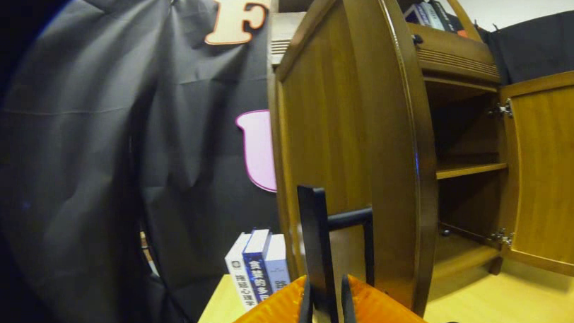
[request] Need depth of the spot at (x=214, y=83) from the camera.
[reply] About 68.9 centimeters.
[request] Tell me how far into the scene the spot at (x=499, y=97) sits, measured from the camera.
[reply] I'd say 34.4 centimeters.
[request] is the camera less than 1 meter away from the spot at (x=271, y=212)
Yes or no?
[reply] yes
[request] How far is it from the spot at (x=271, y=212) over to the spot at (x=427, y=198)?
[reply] About 66.0 centimeters, straight-line.
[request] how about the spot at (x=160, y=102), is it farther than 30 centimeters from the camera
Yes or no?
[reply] yes
